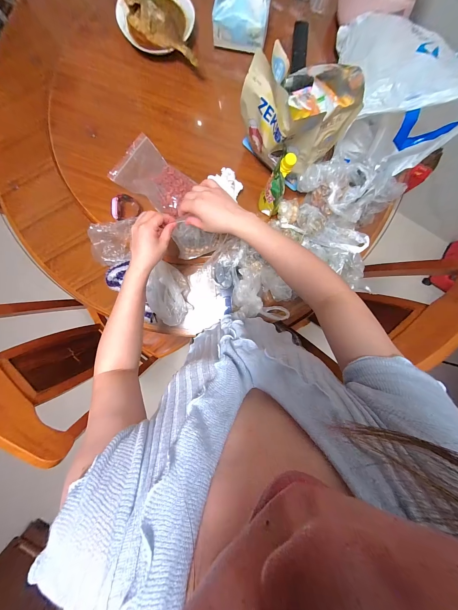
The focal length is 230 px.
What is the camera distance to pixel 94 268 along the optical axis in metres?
0.665

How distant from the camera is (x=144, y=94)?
651 mm

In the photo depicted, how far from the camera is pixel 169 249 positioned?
610 millimetres

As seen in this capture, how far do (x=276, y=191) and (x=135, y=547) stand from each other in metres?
0.550

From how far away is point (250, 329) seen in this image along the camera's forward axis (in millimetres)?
447

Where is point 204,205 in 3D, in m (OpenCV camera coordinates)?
(-0.040, -0.165, 0.373)

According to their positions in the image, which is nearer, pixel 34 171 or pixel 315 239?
pixel 315 239

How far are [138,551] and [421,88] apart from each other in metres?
0.847

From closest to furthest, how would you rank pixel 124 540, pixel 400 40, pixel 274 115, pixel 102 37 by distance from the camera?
pixel 124 540 < pixel 274 115 < pixel 400 40 < pixel 102 37

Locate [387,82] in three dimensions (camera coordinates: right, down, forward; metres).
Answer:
(0.354, -0.497, 0.504)

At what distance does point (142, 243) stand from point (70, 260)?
0.428 m

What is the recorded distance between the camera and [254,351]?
30.5cm

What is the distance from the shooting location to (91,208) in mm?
607

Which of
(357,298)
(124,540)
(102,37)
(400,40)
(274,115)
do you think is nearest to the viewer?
(124,540)

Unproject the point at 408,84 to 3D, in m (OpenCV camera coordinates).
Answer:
(0.388, -0.478, 0.490)

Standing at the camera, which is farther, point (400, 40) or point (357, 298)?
point (400, 40)

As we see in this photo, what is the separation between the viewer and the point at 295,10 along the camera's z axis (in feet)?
2.172

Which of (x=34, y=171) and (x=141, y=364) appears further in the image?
(x=141, y=364)

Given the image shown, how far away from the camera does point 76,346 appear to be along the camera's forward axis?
0.744 m

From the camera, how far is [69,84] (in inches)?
25.41

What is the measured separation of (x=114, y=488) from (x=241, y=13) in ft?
2.975

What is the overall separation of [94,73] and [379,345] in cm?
99.4

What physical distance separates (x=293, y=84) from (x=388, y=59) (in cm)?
22.8
